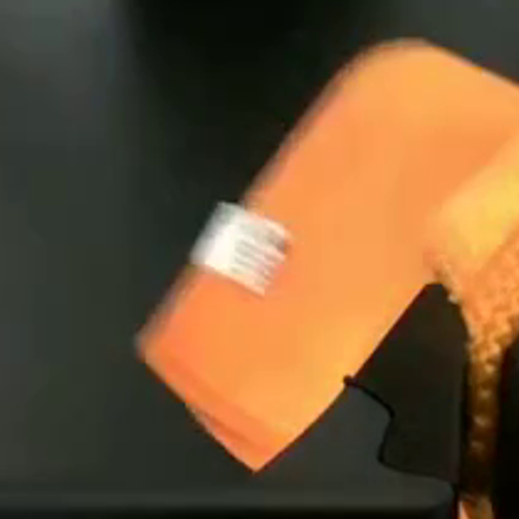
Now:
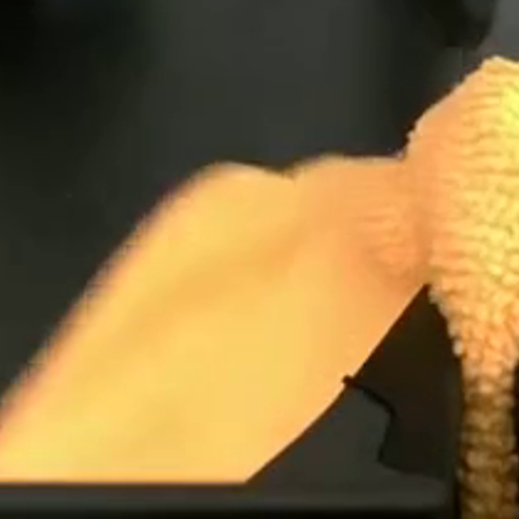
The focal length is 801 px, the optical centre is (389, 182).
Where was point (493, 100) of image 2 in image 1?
moved
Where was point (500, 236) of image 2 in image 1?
moved
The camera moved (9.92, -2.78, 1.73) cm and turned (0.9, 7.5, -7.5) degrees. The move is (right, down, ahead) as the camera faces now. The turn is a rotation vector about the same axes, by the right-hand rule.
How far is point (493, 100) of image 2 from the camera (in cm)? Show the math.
In image 1: it moved, so can't triangulate
Depth ≈ 10.2 cm
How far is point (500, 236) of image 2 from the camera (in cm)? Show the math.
In image 1: it moved, so can't triangulate
Depth ≈ 9.2 cm
